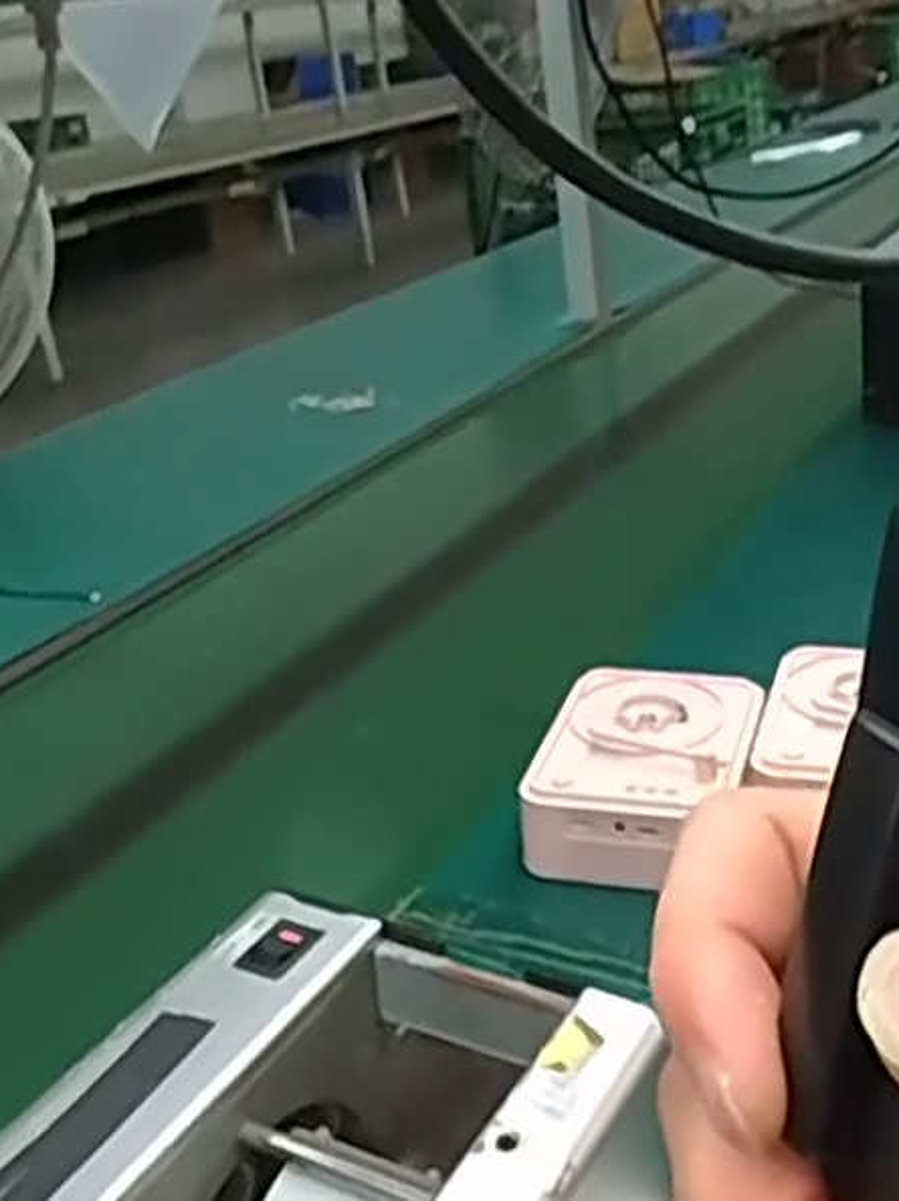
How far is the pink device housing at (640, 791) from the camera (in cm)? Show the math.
Edges: (522, 778), (742, 778)
Physical size ≈ 10.6 cm
Size in pixels = 742 - 522 = 220 px
Focal length ≈ 1410 px
Distance from the camera = focal length × physical size / size in pixels = 1410 × 10.6 / 220 = 67.9 cm
